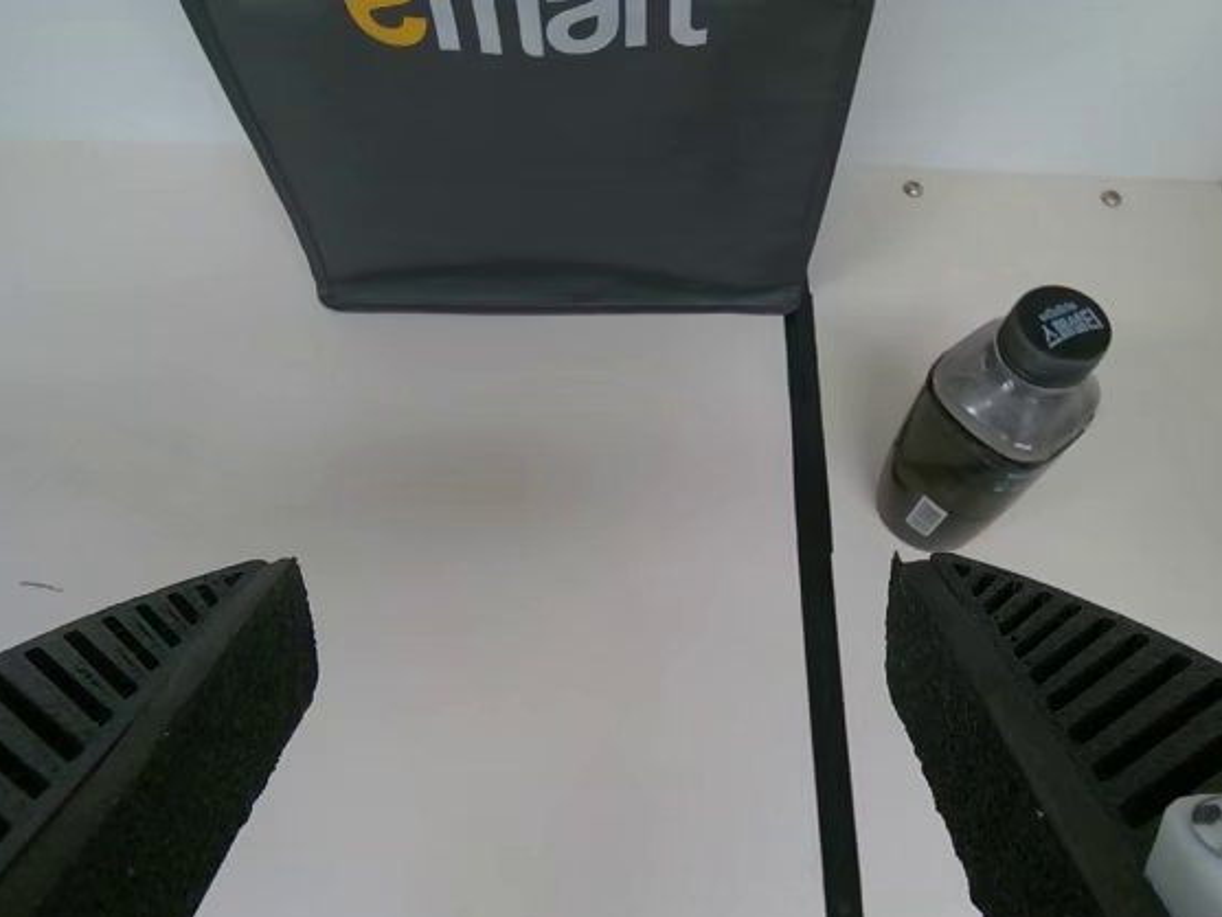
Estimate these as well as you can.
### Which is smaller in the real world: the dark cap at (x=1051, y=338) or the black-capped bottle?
The dark cap

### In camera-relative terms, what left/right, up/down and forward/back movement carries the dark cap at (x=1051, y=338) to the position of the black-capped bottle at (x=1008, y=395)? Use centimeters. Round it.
1 centimeter to the left, then 2 centimeters down, then 2 centimeters forward

